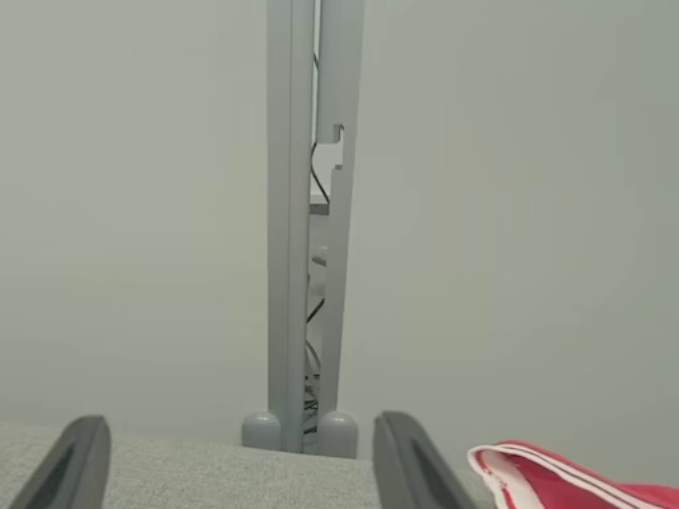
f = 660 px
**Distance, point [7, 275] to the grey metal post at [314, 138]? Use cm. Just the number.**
30.1

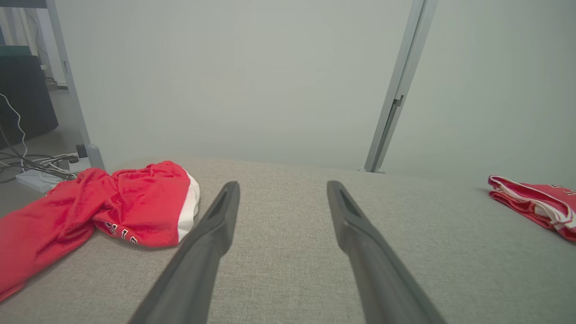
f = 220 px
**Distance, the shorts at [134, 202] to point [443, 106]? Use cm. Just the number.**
83.4

